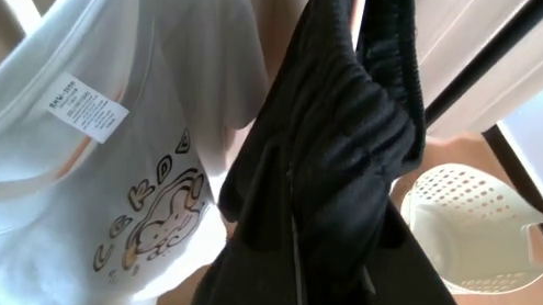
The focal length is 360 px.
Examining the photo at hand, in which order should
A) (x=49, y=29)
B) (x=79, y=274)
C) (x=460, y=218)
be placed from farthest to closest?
1. (x=460, y=218)
2. (x=79, y=274)
3. (x=49, y=29)

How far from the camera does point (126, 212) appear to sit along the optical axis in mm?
359

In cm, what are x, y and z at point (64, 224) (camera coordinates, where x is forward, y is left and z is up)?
(26.7, 15.3, -5.3)

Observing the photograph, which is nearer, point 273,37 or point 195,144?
point 195,144

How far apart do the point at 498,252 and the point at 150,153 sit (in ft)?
3.860

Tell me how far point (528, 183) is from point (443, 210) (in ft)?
1.335

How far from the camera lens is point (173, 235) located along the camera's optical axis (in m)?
0.530

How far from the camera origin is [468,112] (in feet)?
4.137

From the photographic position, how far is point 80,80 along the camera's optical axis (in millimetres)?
216

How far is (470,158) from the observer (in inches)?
59.78

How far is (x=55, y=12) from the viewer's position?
0.187 metres

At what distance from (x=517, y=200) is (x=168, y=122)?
1119 mm

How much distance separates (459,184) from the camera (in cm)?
117.3

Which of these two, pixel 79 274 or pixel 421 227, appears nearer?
pixel 79 274

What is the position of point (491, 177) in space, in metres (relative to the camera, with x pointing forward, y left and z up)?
(1.086, -0.691, -0.077)

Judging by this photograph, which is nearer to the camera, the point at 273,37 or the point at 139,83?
the point at 139,83

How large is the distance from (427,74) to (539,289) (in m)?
1.043

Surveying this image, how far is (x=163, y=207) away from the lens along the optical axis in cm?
43.7

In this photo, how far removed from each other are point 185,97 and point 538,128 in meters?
1.445

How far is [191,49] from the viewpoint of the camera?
33.7 centimetres

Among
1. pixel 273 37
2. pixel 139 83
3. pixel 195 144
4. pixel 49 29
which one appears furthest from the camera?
pixel 273 37

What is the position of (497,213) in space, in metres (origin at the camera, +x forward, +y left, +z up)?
(1.131, -0.740, -0.199)

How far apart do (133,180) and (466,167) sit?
106.3cm
